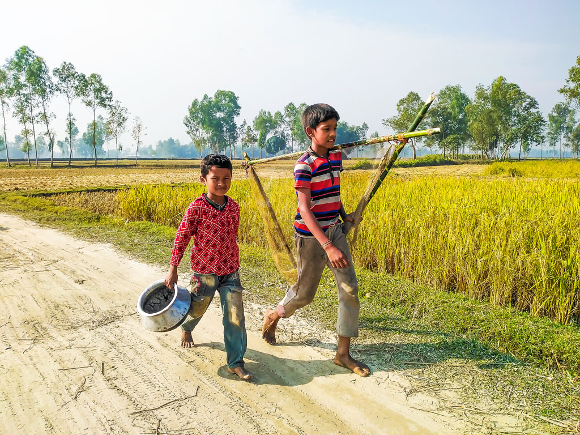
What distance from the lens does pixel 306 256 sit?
262 centimetres

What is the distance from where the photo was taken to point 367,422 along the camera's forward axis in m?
2.09

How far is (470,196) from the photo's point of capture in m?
5.83

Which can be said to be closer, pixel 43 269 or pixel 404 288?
pixel 404 288

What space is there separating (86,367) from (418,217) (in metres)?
3.56

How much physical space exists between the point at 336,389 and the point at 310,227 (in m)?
1.01

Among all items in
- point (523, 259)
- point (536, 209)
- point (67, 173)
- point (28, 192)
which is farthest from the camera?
point (67, 173)

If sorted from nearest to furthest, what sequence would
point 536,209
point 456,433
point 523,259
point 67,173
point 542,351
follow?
point 456,433, point 542,351, point 523,259, point 536,209, point 67,173

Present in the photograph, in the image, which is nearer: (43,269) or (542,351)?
(542,351)

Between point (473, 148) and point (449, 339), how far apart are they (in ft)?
173

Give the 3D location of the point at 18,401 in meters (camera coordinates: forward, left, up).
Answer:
(2.26, 1.57, -1.07)

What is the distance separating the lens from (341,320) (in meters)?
2.58

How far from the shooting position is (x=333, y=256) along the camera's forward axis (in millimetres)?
2299

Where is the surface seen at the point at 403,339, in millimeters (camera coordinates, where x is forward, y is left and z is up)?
(3045, -885, -951)

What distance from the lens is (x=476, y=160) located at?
47531 mm

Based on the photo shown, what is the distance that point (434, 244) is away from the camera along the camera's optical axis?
420cm

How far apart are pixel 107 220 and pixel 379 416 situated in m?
7.73

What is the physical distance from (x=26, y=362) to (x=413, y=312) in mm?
3021

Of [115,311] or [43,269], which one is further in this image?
[43,269]

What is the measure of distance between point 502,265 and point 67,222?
8.00 metres

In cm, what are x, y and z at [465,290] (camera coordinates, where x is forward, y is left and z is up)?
(397, -178, -75)

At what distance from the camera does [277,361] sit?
2760 mm

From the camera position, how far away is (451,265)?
404 cm
